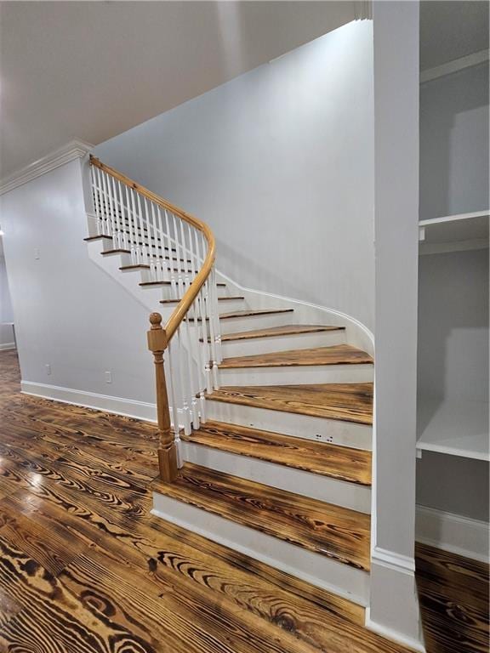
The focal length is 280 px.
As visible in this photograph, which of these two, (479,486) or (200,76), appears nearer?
(479,486)

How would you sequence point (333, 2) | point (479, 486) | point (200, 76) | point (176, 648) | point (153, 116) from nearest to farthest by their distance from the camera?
point (176, 648)
point (479, 486)
point (333, 2)
point (200, 76)
point (153, 116)

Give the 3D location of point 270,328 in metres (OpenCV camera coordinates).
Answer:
(0.24, 0.02, 2.73)

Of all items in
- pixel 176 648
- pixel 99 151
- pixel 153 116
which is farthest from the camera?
pixel 99 151

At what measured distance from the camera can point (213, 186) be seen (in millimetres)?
3277

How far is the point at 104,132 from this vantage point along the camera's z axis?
265 cm

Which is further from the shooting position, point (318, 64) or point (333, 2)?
point (318, 64)

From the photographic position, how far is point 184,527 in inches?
57.4

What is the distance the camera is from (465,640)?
3.18 ft

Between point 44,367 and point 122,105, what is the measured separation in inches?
122

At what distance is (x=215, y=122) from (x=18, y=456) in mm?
3758

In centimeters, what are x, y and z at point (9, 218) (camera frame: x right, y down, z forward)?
(-294, -134, 355)

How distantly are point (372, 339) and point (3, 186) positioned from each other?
4.48 m

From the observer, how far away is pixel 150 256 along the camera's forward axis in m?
2.65

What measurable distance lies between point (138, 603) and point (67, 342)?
2.85 metres

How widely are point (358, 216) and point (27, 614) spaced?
3.09 m

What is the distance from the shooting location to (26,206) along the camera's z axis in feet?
10.9

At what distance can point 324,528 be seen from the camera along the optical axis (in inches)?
48.2

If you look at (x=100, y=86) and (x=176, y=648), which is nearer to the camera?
(x=176, y=648)

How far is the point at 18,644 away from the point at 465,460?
190 centimetres

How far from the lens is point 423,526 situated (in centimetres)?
135

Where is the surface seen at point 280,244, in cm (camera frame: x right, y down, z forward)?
(36, -85, 293)

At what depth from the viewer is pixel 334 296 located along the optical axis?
266 cm
